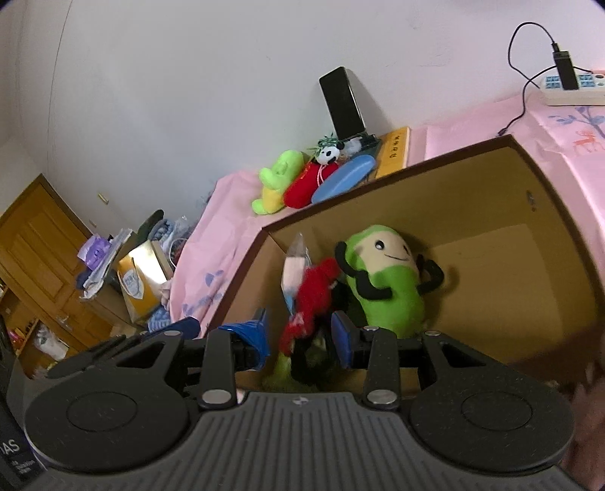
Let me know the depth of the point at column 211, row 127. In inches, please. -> 31
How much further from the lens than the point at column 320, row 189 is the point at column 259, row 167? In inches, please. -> 12
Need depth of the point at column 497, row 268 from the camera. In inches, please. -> 9
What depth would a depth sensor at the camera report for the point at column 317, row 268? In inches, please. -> 11
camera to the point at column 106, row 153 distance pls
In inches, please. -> 42
